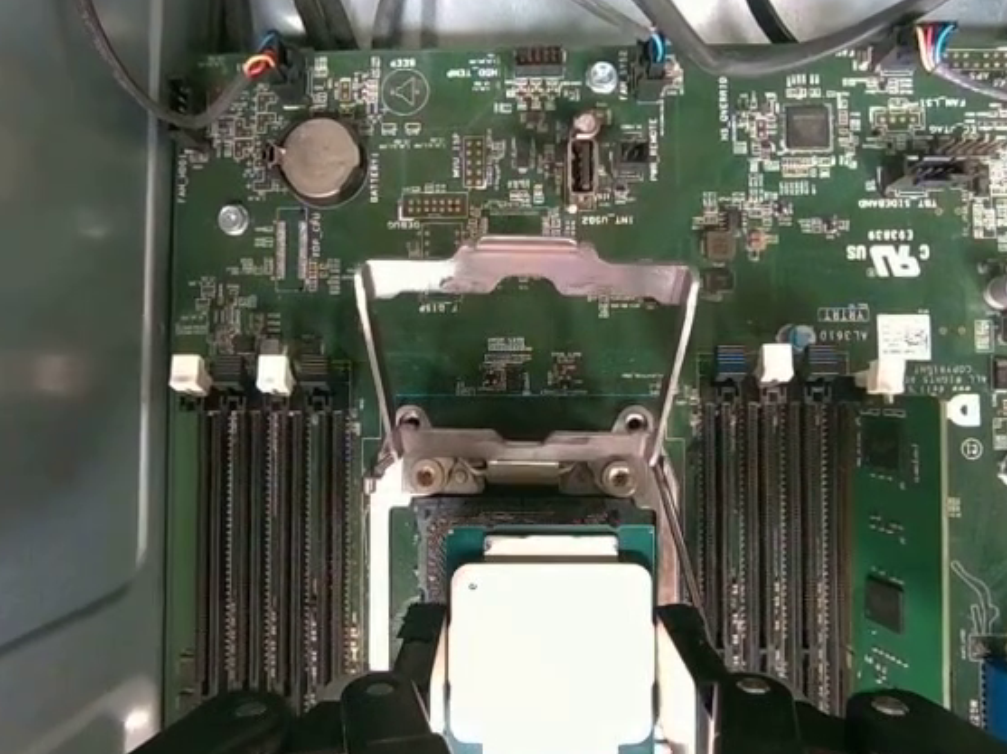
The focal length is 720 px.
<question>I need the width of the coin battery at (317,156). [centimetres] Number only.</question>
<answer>2.2</answer>
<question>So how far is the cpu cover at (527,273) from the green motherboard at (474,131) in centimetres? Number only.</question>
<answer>3.9</answer>
